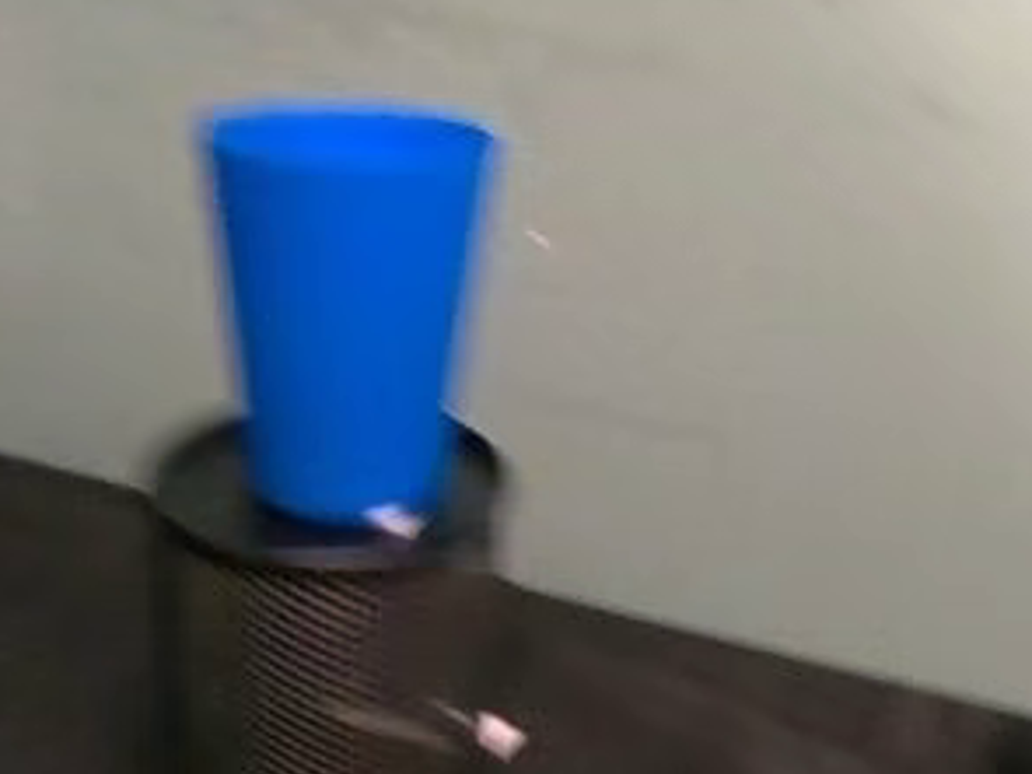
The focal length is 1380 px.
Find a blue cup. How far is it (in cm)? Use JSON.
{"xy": [351, 197], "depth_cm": 26.4}
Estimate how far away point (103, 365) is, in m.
0.876
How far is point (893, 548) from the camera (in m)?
0.709
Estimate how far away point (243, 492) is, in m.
0.309
